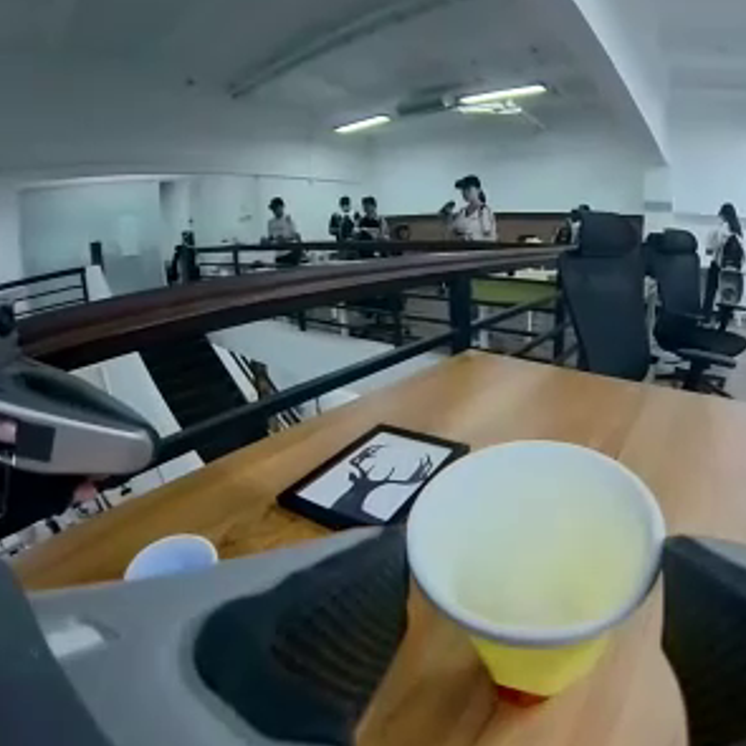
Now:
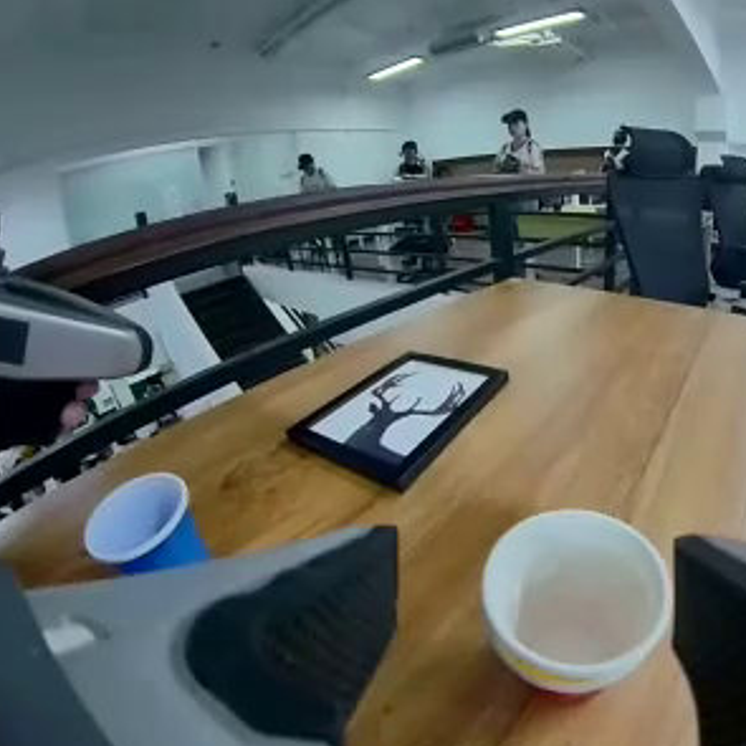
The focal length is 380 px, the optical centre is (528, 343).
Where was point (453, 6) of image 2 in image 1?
[422, 70]
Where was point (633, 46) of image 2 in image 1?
[587, 121]
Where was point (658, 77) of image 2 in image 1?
[609, 150]
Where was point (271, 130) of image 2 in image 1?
[235, 172]
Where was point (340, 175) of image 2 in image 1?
[302, 223]
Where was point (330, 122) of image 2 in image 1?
[293, 170]
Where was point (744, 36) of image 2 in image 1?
[692, 113]
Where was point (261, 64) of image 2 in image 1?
[231, 106]
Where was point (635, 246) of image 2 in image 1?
[582, 317]
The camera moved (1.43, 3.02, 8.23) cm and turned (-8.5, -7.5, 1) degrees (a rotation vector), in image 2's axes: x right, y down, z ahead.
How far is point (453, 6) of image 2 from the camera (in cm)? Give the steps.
In image 1: (422, 70)
Lens distortion: too large to triangulate
Estimated depth ≈ 391.0 cm
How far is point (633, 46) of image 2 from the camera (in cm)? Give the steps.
In image 1: (587, 121)
Lens distortion: too large to triangulate
Estimated depth ≈ 440.3 cm
